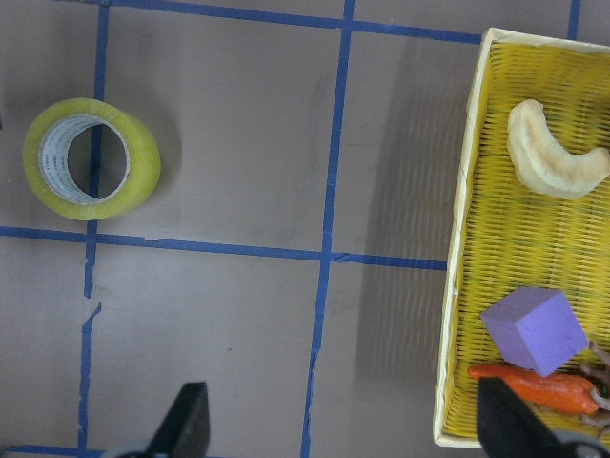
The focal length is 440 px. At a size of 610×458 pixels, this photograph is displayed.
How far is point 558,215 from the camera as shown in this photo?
1.547ft

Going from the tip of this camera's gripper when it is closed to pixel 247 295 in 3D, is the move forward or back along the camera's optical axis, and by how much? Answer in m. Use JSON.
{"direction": "forward", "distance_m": 0.311}

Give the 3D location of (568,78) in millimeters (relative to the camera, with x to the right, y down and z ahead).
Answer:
(263, -152, 441)

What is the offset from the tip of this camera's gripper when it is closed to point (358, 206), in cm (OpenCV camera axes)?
(4.3, -8.3, 30.6)

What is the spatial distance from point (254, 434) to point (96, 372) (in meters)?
0.183

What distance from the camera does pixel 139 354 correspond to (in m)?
0.473

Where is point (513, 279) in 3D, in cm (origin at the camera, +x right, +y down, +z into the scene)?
(22.1, 5.2, 47.3)

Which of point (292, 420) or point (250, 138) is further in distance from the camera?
point (292, 420)

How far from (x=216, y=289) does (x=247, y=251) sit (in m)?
0.052

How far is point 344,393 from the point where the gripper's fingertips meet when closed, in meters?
0.349

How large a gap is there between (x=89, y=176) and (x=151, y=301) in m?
0.143

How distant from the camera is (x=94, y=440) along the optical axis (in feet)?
1.579

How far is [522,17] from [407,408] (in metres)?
0.433

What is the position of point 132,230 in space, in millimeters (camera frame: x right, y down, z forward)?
(-182, 0, 461)

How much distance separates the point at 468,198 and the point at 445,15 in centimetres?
19.1

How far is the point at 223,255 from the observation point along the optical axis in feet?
1.530

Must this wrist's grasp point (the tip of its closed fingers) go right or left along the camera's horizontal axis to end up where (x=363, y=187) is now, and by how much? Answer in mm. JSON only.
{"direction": "right", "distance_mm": 48}

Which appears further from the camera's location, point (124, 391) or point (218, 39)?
point (124, 391)

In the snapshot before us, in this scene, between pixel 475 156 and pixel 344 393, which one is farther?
pixel 344 393

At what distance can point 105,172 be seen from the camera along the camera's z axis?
1.492ft

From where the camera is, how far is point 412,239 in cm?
47.2

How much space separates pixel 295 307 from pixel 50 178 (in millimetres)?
269

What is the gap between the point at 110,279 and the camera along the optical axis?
0.465 metres

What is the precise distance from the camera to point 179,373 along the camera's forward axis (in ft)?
1.565

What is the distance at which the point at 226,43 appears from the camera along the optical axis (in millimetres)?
444
